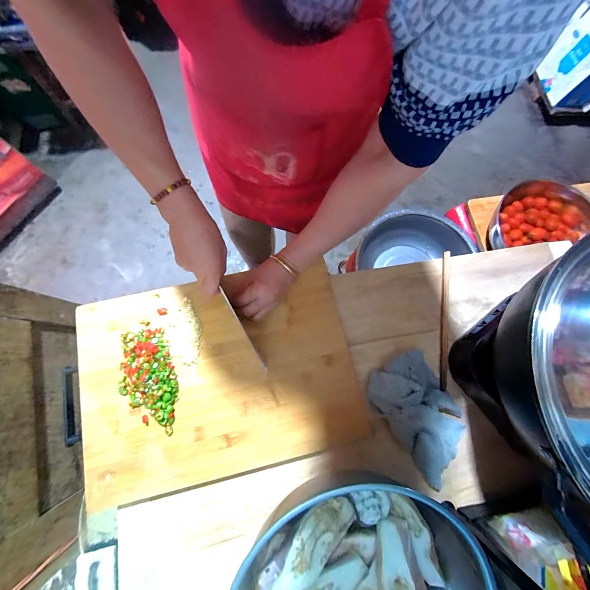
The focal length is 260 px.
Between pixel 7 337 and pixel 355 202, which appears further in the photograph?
pixel 7 337

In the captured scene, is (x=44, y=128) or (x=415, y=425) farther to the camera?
(x=44, y=128)

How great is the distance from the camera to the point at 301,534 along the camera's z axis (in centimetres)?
32.1

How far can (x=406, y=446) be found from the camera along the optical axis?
0.43 m

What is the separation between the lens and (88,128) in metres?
1.53

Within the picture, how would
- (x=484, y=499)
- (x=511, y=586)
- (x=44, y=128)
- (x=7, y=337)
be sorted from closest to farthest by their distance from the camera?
(x=511, y=586) < (x=484, y=499) < (x=7, y=337) < (x=44, y=128)

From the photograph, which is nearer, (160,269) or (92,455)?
(92,455)

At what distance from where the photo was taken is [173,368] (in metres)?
0.43

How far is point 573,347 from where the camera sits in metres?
0.30

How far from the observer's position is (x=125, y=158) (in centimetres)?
30.9

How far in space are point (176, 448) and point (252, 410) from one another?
0.13 meters

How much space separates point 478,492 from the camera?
429mm

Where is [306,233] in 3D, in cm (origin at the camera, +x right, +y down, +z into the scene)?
(1.8, -9.6, 40.7)

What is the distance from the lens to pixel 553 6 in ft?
0.51

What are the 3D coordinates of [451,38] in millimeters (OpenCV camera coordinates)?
(109, -178, 181)

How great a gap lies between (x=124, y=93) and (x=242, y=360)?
1.244 ft

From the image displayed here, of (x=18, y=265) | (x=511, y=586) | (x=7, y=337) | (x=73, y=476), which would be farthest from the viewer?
(x=18, y=265)

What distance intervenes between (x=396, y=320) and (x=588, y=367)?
0.24 m

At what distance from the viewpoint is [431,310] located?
49.5 cm

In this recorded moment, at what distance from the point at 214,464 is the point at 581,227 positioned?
43.40 inches

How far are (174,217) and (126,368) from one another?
26.5 centimetres

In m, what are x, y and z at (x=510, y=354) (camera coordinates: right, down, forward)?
(0.274, 0.076, 0.334)

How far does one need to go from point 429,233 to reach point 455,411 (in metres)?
0.65
